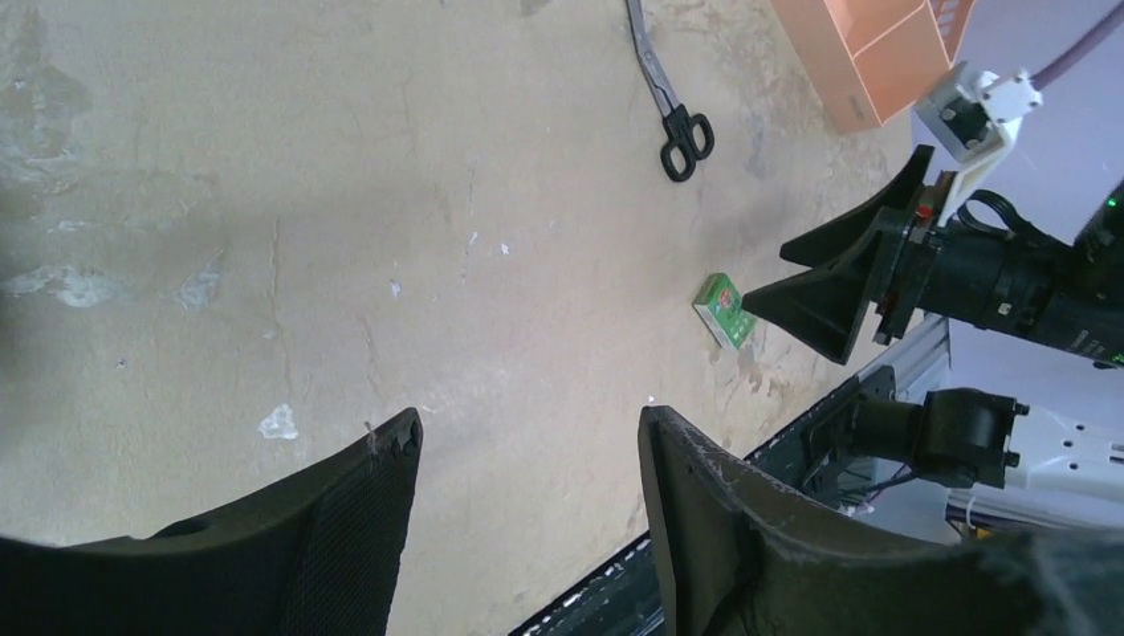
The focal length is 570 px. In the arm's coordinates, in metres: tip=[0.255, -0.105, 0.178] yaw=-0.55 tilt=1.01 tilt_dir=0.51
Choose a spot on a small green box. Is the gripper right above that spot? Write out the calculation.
Small green box: pixel (732, 323)
Where the gripper would land: (341, 371)
Error right in the picture: about 0.298 m
Error up in the picture: about 0.024 m
Picture right, in the arm's axes = (cos(yaw), sin(yaw)) = (cos(-0.55), sin(-0.55)) = (0.853, -0.523)
Picture up, in the arm's axes = (-sin(yaw), cos(yaw)) = (0.523, 0.853)
Move = error right * picture right + error up * picture up = 0.298 * (0.853, -0.523) + 0.024 * (0.523, 0.853) = (0.267, -0.135) m
Target = tip + move = (0.255, -0.105) + (0.267, -0.135) = (0.522, -0.240) m
Distance to move = sqrt(0.267^2 + (-0.135)^2) = 0.299 m
Lined up (within 0.02 m)? 0.299 >= 0.02, so no
